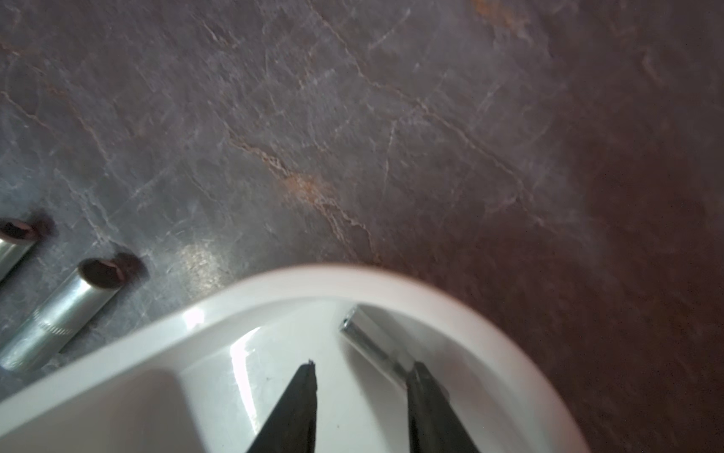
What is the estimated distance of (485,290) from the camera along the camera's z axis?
11.5 centimetres

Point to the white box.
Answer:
[264,284]

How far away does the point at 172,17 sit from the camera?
11.8 centimetres

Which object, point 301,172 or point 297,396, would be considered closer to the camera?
point 297,396

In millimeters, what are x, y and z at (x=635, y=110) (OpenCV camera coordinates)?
(105, -42, 110)

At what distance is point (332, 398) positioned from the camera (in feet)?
0.377

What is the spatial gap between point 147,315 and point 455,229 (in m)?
0.134

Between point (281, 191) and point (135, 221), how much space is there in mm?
66

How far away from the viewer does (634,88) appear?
11.0 centimetres

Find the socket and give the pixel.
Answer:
(368, 341)

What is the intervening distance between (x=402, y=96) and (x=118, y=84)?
0.122 meters

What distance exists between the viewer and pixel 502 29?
11.2 centimetres

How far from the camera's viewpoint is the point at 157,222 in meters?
0.121

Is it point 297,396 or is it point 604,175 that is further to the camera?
point 604,175

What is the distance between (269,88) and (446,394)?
0.128m

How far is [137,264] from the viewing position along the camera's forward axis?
0.398ft

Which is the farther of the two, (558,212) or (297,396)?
(558,212)

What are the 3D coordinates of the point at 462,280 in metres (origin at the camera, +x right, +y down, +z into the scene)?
(0.040, 0.020, 0.115)

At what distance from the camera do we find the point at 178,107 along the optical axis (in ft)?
0.391
